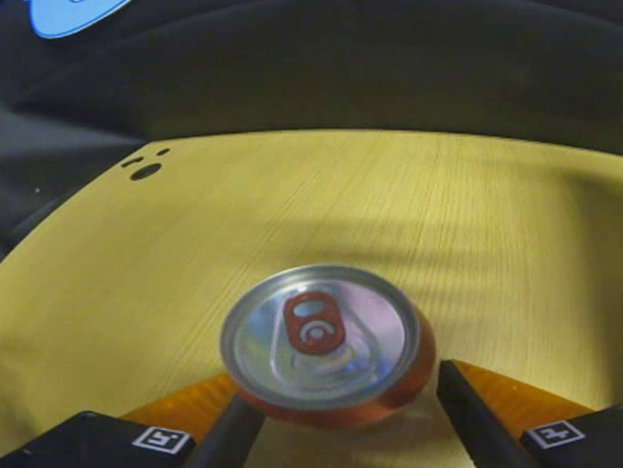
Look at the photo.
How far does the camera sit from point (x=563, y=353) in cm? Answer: The depth is 14 centimetres.
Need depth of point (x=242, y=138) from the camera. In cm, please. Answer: Point (x=242, y=138) sits about 46 centimetres away.
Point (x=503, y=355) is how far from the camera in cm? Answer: 15 centimetres from the camera.
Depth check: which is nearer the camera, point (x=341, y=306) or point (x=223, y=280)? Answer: That would be point (x=341, y=306).
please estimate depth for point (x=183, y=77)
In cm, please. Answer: Close to 39 centimetres.
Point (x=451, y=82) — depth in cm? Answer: Maybe 30 centimetres.
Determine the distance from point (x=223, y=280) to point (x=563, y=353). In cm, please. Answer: It's about 25 centimetres.
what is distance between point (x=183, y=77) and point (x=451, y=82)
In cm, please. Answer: It comes to 38 centimetres.
